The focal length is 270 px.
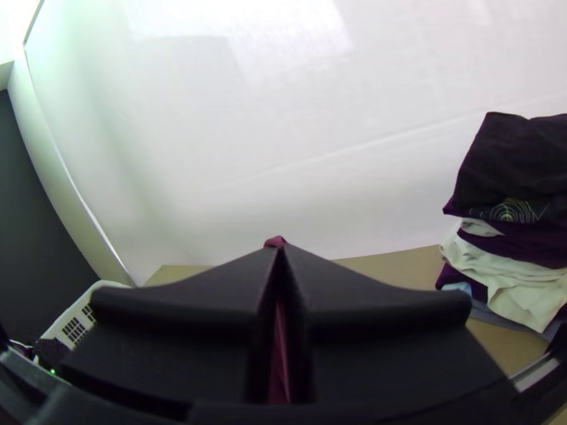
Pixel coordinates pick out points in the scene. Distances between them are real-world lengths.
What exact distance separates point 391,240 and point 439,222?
0.371 feet

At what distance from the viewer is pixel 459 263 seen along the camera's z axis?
0.323 m

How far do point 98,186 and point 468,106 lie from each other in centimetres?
119.7

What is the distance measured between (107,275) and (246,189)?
1.286m

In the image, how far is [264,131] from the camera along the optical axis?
1.790 ft

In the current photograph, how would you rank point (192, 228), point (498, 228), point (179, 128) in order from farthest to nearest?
point (192, 228)
point (179, 128)
point (498, 228)

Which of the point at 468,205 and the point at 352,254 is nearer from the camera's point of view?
the point at 468,205

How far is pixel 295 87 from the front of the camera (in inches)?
18.69

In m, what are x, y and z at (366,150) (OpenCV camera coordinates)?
(0.161, -0.117, 0.495)

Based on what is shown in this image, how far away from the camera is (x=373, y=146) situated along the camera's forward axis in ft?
1.595

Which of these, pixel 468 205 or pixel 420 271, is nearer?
pixel 468 205

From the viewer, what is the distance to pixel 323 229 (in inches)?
24.64

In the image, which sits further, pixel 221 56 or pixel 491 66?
pixel 221 56

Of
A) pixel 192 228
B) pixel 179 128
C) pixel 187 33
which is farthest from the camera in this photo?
pixel 192 228

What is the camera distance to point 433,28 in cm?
32.9

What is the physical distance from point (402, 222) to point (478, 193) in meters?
0.292

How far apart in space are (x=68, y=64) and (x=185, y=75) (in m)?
0.594

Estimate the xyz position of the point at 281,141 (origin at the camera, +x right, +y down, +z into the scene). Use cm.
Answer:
(-0.4, -14.7, 54.5)

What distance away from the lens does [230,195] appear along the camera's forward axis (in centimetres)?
67.0

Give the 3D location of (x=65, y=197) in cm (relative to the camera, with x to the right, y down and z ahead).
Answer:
(-114.5, -4.0, 108.4)

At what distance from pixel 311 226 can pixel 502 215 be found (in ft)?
1.469

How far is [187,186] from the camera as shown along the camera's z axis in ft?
2.328

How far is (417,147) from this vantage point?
45.5 centimetres
